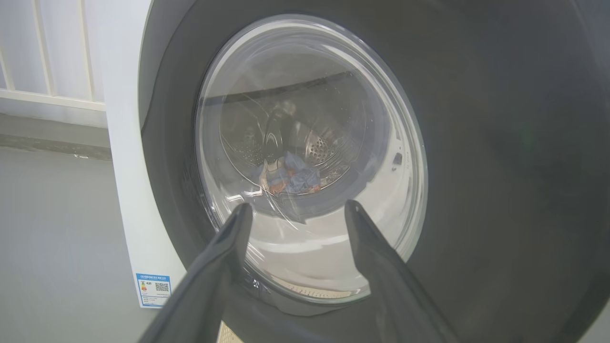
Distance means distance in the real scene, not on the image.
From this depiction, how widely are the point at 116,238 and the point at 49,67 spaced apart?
2.517 feet

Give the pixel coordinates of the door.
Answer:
(500, 143)

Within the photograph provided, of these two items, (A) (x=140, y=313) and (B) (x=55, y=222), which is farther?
(B) (x=55, y=222)

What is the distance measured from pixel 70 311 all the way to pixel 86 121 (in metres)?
0.893

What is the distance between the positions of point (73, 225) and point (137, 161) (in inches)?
23.24

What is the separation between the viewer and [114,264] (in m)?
0.605

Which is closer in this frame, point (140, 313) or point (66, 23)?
point (140, 313)

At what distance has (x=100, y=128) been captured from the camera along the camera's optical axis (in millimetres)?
1035

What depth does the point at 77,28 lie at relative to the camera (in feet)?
2.602

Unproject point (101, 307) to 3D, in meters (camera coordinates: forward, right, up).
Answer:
(0.501, -0.462, -0.318)

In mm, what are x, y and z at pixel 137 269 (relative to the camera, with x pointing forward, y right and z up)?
(455, -337, -206)

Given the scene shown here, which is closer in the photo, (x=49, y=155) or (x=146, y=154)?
(x=146, y=154)

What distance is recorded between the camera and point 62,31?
793 millimetres

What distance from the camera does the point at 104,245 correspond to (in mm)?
647

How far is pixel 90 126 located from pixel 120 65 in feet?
3.432

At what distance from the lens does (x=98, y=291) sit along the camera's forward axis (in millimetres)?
530

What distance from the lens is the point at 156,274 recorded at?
0.466 meters

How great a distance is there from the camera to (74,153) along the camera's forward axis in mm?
961
